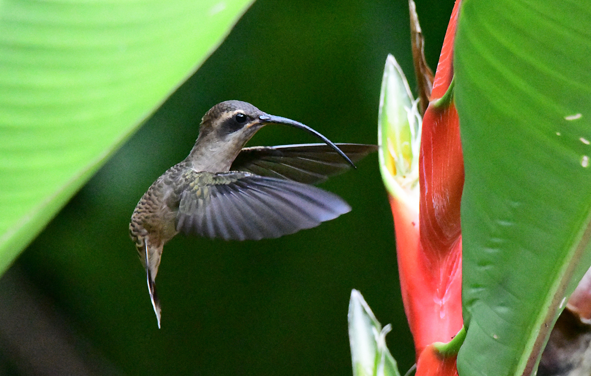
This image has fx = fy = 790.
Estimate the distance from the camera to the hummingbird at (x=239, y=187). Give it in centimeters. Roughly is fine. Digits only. 27
